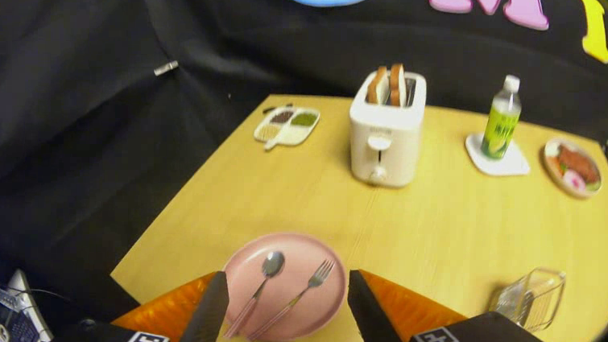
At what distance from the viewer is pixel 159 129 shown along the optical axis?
83.3cm

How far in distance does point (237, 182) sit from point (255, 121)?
0.285 meters

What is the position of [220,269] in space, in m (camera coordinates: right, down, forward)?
(-0.141, 0.193, 0.406)

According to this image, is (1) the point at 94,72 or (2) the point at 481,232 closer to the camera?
(2) the point at 481,232

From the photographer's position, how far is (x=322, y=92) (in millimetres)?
819

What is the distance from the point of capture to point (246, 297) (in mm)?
352

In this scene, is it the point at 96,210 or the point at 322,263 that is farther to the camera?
the point at 96,210

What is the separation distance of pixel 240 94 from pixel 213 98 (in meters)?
0.112

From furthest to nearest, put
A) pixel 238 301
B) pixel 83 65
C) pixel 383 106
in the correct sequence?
pixel 83 65, pixel 383 106, pixel 238 301

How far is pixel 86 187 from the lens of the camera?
634 mm

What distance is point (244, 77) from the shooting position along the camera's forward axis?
85.8 cm

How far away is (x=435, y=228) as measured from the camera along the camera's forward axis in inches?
15.19

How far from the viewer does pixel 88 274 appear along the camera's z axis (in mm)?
634

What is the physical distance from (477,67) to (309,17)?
48.8 cm

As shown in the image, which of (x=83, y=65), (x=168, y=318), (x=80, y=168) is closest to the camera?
(x=168, y=318)

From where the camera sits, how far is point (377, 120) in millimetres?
395

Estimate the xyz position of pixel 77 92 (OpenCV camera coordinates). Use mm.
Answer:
(-654, -268, 524)

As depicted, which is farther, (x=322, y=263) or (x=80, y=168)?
(x=80, y=168)

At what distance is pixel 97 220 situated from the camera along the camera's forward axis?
0.669m

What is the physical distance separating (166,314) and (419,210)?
0.423m

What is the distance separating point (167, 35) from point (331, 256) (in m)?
0.906

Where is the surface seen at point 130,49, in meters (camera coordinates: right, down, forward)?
(-0.550, -0.455, 0.625)

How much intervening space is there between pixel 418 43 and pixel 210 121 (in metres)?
0.806
